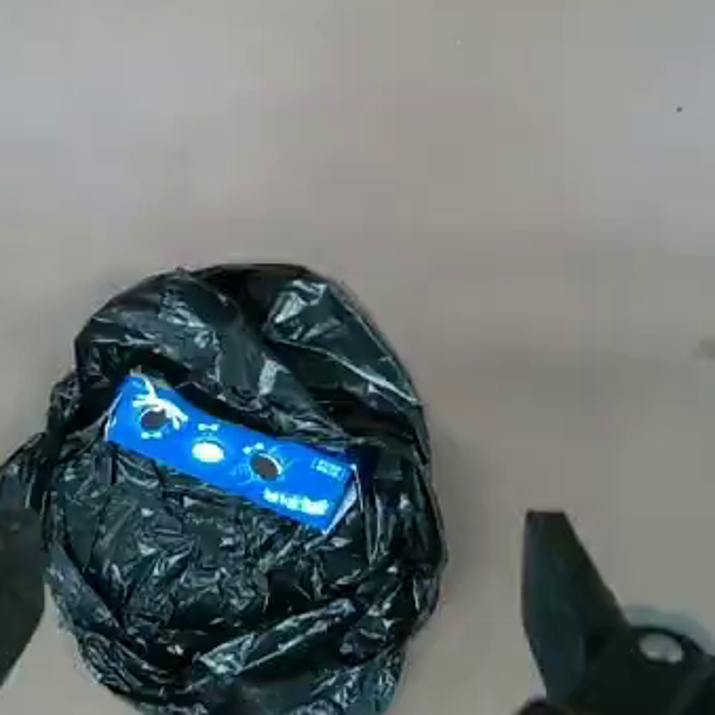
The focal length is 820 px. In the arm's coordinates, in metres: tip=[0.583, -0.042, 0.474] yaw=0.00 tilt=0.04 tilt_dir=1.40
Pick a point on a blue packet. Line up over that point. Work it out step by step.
Blue packet: pixel (296, 479)
Where the gripper would land: (326, 271)
Error right in the picture ≈ -0.021 m
Error up in the picture ≈ -0.143 m
Picture right, in the arm's axes = (cos(yaw), sin(yaw)) = (cos(0.00), sin(0.00)) = (1.000, 0.000)
Picture up, in the arm's axes = (-sin(yaw), cos(yaw)) = (0.000, 1.000)
Move = error right * picture right + error up * picture up = -0.021 * (1.000, 0.000) + (-0.143) * (0.000, 1.000) = (-0.021, -0.143) m
Target = tip + move = (0.583, -0.042) + (-0.021, -0.143) = (0.562, -0.185) m
Length of the move = sqrt((-0.021)^2 + (-0.143)^2) = 0.145 m
Already lined up (within 0.02 m)? 0.145 >= 0.02, so no
